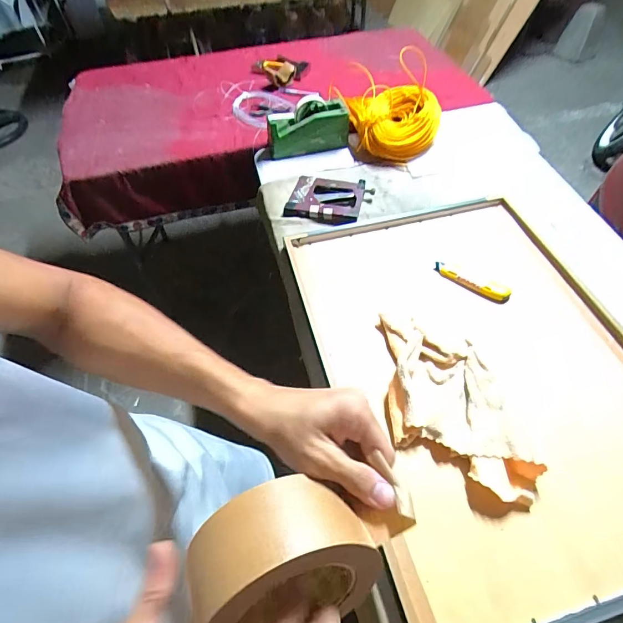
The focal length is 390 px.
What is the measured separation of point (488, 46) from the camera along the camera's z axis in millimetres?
2250

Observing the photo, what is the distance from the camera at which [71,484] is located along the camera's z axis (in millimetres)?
252

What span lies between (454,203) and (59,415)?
2.657ft

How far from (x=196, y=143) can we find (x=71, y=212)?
0.366m

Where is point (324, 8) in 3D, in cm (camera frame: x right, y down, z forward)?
(5.4, -125.3, 163.2)

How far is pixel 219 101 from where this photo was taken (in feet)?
3.407

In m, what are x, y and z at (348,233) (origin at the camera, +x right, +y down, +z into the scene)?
(0.075, -0.159, 0.806)

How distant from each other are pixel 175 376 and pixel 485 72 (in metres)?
2.685

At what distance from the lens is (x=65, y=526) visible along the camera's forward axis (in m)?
0.239

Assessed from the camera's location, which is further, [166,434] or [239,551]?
[166,434]

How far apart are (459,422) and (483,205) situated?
495 mm

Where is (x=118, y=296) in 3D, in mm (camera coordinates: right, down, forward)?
(-168, -13, 344)

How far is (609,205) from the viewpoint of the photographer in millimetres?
1272

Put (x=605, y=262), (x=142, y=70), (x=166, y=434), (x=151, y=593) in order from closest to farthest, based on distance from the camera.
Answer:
(x=151, y=593) < (x=166, y=434) < (x=605, y=262) < (x=142, y=70)

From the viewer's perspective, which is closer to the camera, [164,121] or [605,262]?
[605,262]

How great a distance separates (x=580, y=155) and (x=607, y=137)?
13.5 cm

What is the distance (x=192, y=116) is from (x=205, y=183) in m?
0.179

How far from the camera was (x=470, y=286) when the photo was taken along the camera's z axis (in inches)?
28.52

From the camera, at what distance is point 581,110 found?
217.6 centimetres

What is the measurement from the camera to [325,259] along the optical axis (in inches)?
31.83

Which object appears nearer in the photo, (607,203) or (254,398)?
(254,398)

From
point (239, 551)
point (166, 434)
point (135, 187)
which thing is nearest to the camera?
point (239, 551)

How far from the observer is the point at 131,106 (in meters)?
1.120
